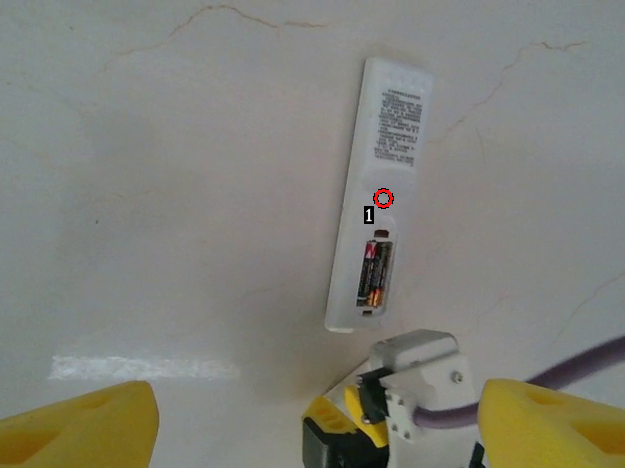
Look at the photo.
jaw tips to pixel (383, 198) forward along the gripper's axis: 186 millimetres
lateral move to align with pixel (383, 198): 44 millimetres to the right
